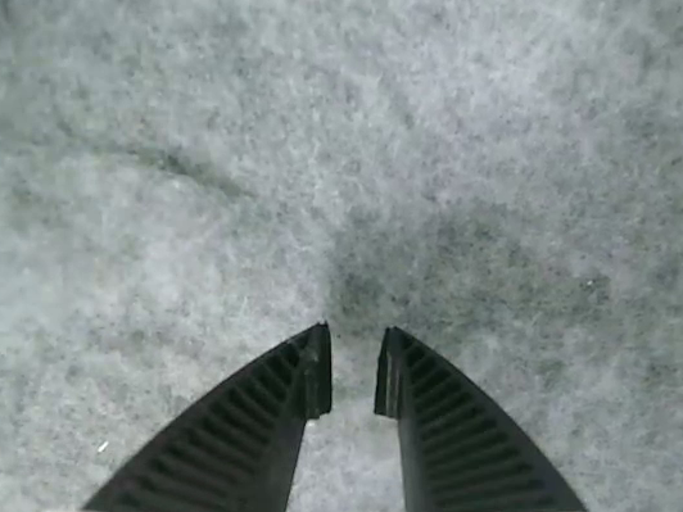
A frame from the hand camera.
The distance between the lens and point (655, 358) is 12.5 cm.
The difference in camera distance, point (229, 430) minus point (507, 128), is -2.3 cm.
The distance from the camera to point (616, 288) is 12.3 cm.
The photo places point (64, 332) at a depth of 13.4 cm.
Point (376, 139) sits 12.0 cm from the camera.
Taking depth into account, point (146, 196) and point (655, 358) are 11.6 cm apart.
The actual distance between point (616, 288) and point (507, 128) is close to 4.2 cm.
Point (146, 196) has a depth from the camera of 12.5 cm.
